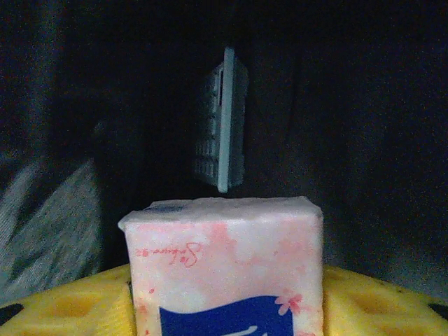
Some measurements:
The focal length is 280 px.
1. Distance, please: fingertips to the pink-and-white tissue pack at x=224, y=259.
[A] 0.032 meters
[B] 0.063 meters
A
